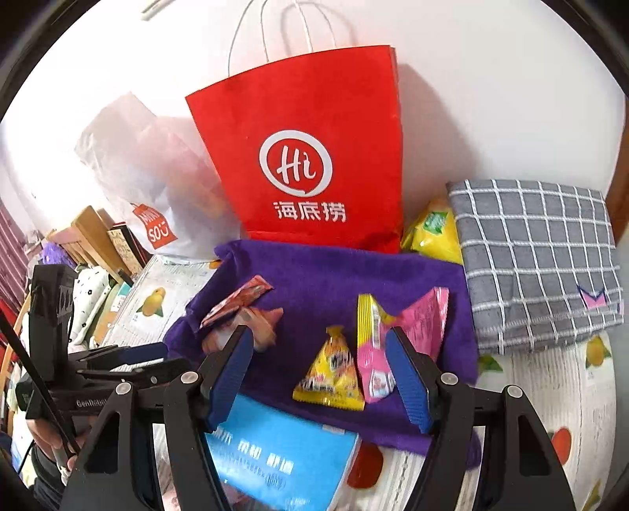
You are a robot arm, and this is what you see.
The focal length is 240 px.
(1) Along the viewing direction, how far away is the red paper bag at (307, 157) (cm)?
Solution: 23.3 cm
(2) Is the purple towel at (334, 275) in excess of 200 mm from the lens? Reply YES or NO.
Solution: YES
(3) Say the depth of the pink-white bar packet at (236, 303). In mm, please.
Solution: 299 mm
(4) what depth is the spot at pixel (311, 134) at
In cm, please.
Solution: 21.2 cm
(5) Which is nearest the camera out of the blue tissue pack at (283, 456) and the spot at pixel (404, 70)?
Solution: the blue tissue pack at (283, 456)
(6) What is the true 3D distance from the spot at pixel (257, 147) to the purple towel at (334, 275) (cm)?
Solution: 18.8 cm
